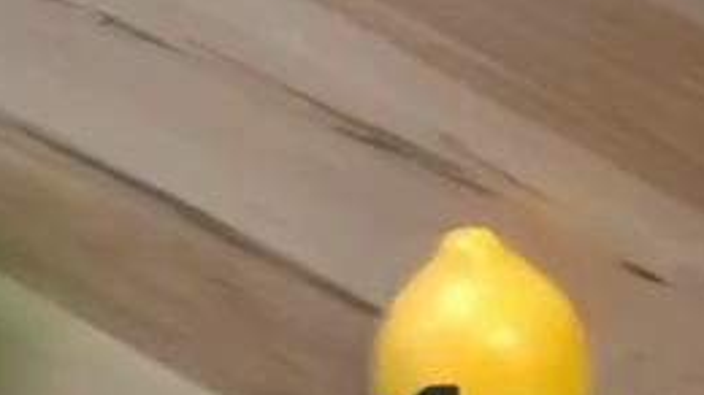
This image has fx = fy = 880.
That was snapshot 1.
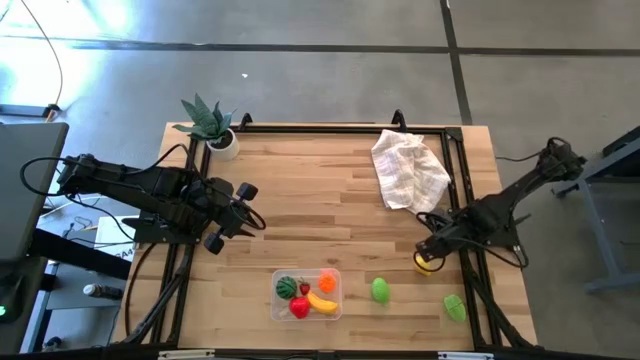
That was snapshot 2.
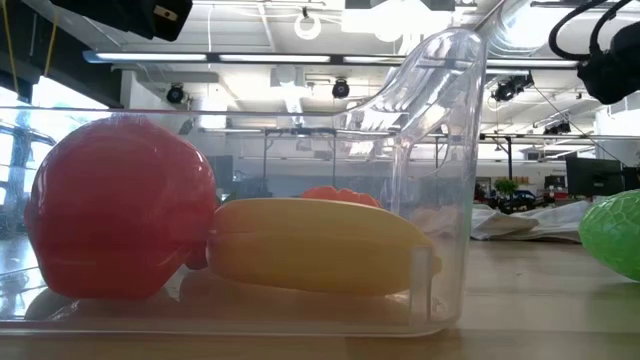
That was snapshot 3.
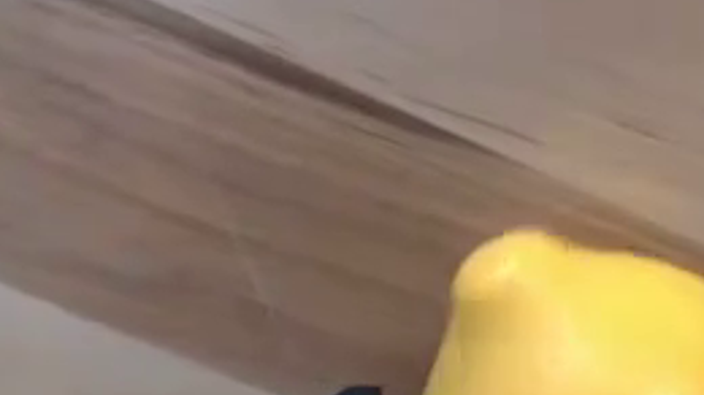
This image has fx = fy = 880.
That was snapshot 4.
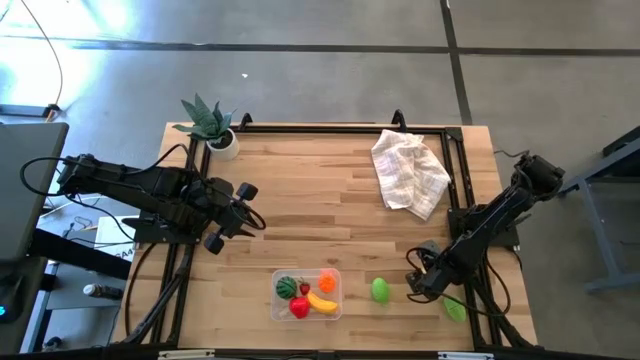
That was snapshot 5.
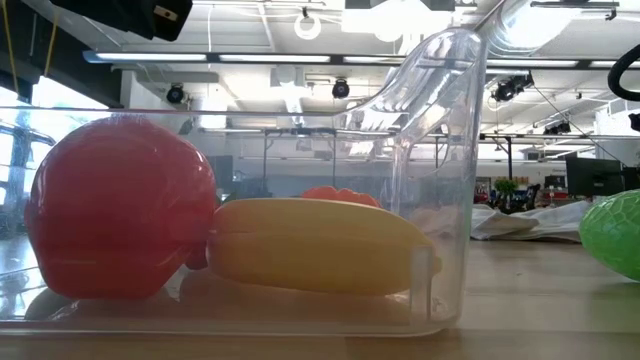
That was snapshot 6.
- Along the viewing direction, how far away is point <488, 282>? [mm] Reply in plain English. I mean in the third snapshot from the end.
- 93 mm or so.
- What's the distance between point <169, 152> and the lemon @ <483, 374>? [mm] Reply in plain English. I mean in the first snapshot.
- 95 mm or so.
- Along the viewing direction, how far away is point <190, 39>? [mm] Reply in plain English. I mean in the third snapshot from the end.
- Roughly 111 mm from the viewpoint.
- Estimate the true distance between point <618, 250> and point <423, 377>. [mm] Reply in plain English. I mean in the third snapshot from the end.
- Estimated: 32 mm.
